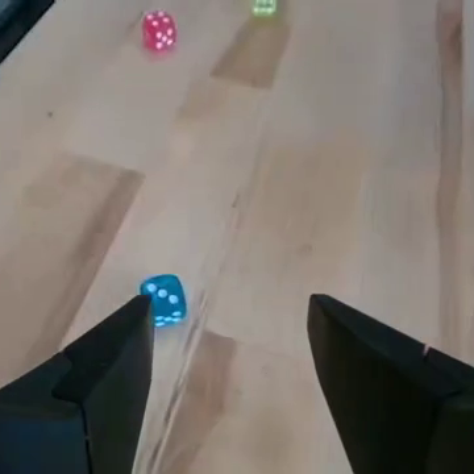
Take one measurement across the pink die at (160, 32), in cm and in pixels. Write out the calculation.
Actual size ≈ 1.8 cm
Opposite edges: (142, 32), (177, 32)
Size in pixels = 177 − 142 = 35 px
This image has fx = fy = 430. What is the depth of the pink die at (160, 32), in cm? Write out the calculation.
Distance from the camera = focal length × actual size / size in pixels = 430 × 1.8 / 35 = 22.1 cm
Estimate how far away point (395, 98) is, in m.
0.210
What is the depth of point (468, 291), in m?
0.158
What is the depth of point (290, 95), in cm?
20.9
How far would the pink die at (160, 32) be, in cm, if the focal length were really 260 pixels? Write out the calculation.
Distance from the camera = focal length × actual size / size in pixels = 260 × 1.8 / 35 = 13.4 cm
